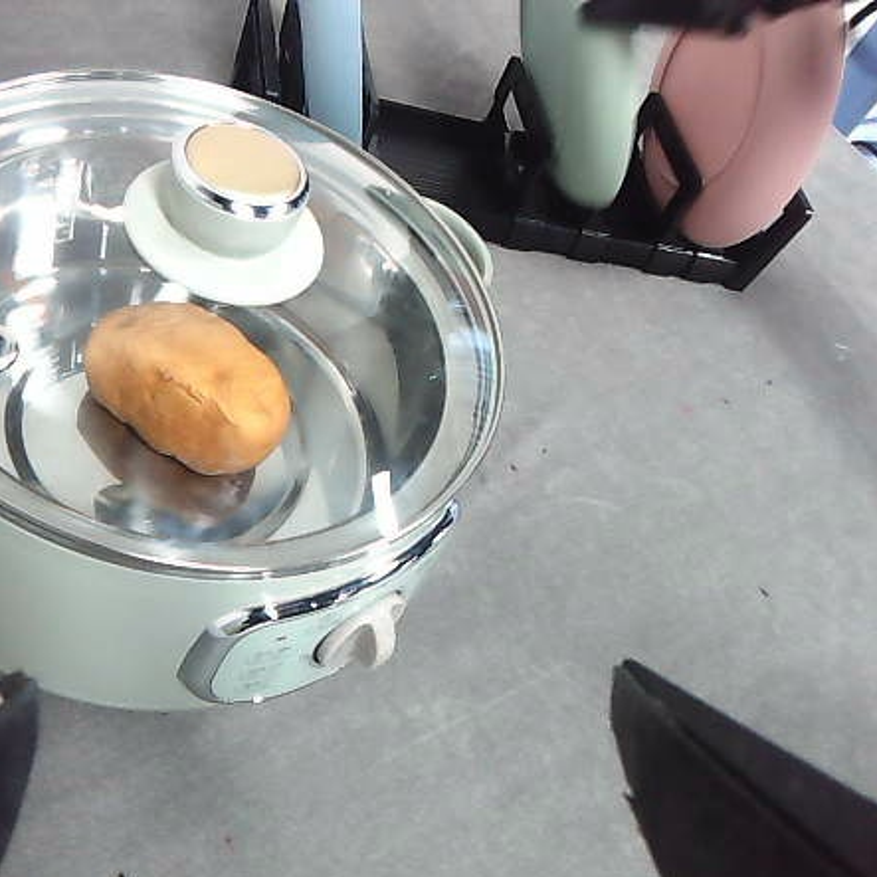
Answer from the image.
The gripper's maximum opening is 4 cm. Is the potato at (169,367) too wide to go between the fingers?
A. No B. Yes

B

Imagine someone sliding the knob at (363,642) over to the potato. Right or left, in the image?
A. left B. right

A

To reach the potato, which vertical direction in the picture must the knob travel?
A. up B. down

A

